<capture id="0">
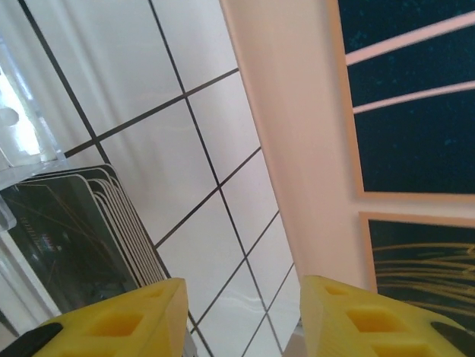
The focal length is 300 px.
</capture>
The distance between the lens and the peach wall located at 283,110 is 0.37 metres.
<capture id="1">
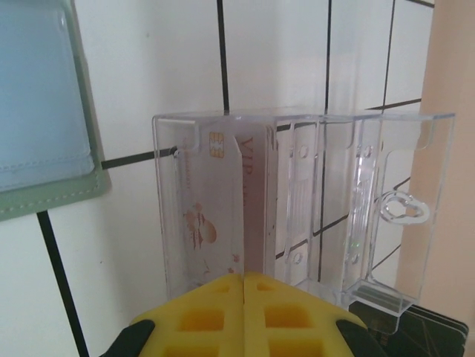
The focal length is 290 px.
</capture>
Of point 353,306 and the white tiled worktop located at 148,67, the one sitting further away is point 353,306.
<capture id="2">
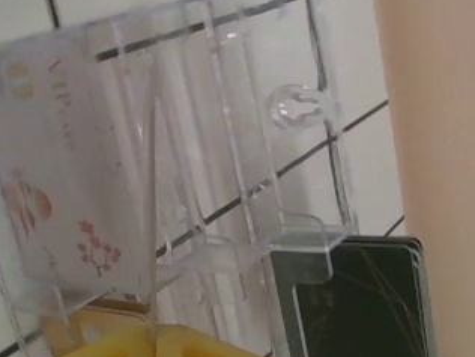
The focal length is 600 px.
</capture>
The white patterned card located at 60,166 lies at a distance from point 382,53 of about 0.35 metres.
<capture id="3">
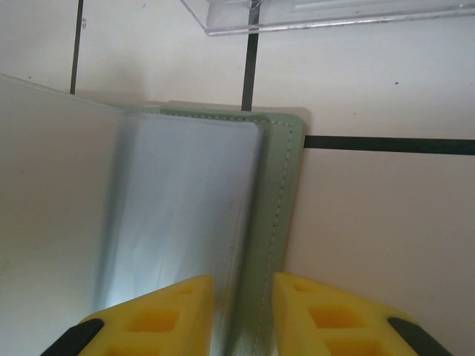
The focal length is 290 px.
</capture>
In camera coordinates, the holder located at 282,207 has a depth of 0.09 metres.
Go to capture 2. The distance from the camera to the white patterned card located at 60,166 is 0.19 metres.
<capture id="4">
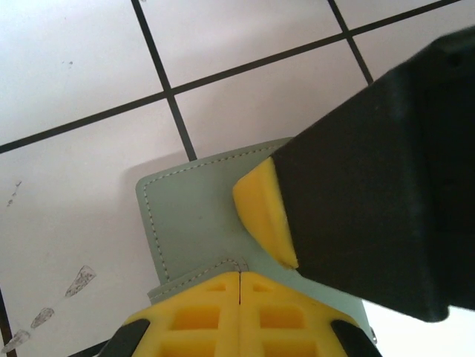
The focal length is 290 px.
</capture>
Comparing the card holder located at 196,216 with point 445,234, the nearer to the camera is point 445,234.
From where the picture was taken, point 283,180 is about 0.08 metres away.
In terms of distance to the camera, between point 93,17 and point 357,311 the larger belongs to point 93,17.
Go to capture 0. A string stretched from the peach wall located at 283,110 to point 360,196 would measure 0.15 metres.
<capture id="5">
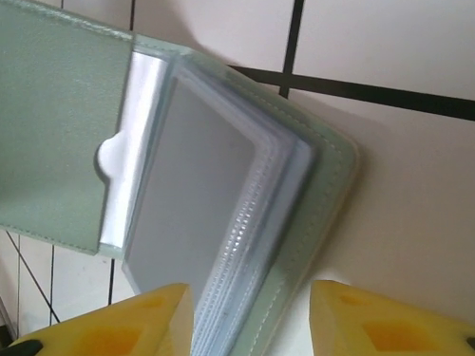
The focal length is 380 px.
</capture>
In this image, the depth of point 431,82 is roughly 0.08 metres.
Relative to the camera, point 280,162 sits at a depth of 0.09 metres.
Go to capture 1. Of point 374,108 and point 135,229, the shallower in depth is point 135,229.
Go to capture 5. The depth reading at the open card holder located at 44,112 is 0.14 metres.
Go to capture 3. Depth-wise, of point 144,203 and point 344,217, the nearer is point 344,217.
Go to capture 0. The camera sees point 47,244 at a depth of 0.10 metres.
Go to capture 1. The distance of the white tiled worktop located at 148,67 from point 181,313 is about 0.11 metres.
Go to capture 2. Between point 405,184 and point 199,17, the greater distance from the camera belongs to point 405,184.
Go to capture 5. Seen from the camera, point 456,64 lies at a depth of 0.07 metres.
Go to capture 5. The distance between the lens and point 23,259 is 0.36 metres.
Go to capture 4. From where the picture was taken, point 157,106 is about 0.14 metres away.
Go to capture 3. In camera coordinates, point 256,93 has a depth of 0.10 metres.
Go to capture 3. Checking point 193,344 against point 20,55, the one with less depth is point 193,344.
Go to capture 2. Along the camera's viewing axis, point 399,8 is 0.48 metres out.
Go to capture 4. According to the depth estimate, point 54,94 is 0.14 metres from the camera.
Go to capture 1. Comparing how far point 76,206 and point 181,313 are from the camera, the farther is point 76,206.
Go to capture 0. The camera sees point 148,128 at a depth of 0.25 metres.
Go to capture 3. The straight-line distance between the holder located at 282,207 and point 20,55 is 0.18 metres.
